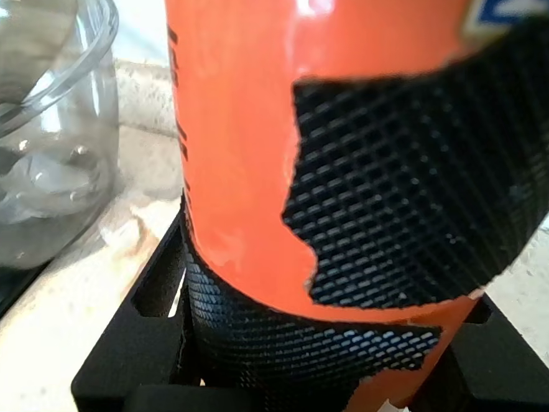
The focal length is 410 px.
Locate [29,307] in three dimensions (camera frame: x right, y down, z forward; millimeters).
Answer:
(-116, 48, 185)

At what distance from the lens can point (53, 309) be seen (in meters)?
0.18

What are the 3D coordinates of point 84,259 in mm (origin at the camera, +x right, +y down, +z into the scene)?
(-96, 27, 199)

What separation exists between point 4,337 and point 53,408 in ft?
0.14

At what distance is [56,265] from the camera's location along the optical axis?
0.20m

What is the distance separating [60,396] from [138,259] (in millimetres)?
68

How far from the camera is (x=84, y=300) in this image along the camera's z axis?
18.7cm

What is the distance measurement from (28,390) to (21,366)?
0.040ft

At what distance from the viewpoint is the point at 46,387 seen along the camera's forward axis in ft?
0.54

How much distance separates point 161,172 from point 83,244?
59 mm

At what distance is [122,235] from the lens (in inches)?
7.89

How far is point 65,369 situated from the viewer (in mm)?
168

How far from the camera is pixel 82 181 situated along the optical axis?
0.644 ft

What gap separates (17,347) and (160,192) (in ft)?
0.33

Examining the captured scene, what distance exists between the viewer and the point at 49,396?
6.35 inches

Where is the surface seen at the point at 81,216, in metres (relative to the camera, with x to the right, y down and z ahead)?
(-0.096, 0.005, 0.197)

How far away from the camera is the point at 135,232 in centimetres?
20.1
